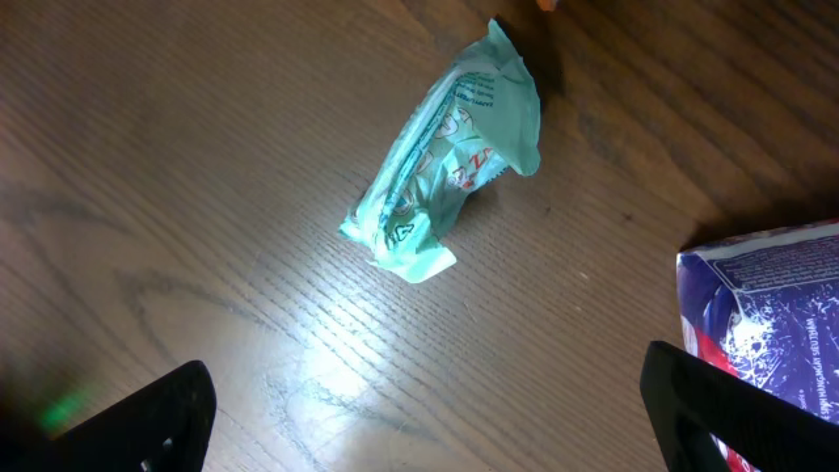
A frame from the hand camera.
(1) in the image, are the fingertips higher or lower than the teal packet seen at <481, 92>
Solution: lower
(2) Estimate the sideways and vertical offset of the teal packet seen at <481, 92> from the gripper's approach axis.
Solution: 2.5 cm right, 5.3 cm up
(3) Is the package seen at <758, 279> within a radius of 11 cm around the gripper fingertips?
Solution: no
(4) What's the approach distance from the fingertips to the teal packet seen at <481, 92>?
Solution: 9.8 cm
